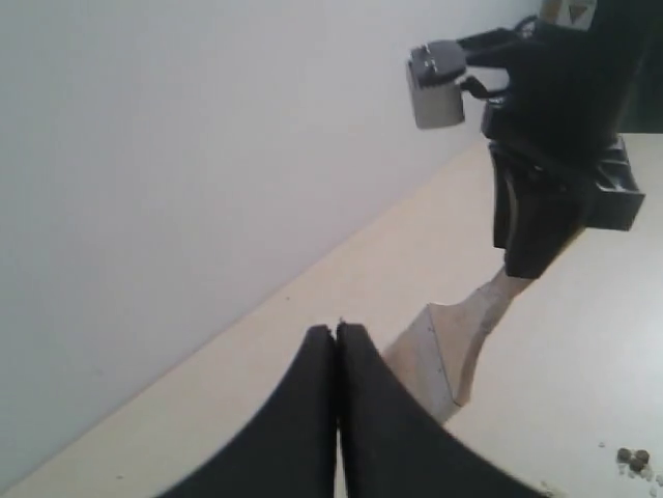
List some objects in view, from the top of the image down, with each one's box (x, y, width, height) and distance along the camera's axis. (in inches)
1. small dark brown object: [616, 448, 16, 15]; 13.2 in
2. small dark brown object: [629, 458, 16, 15]; 12.8 in

